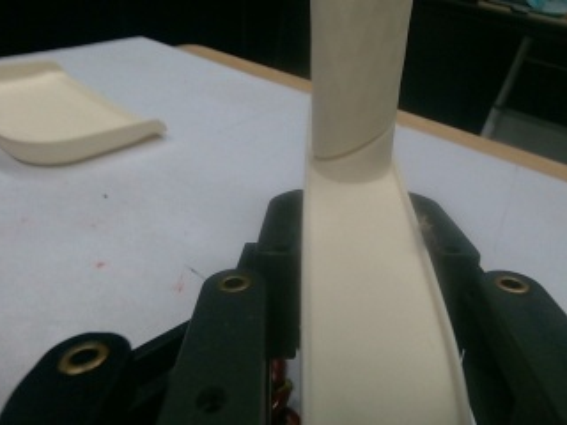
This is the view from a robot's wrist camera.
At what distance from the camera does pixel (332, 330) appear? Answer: 7.2 cm
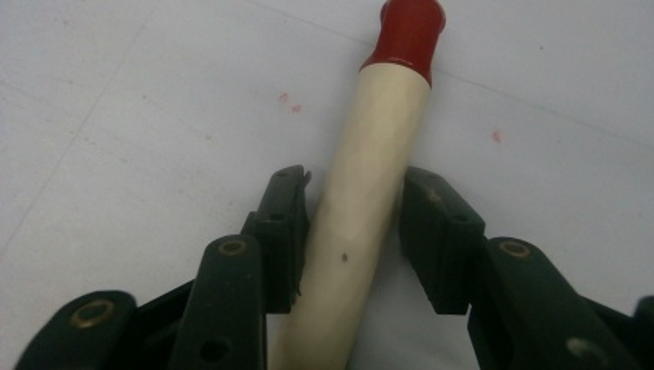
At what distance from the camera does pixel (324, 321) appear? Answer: 8.2 cm
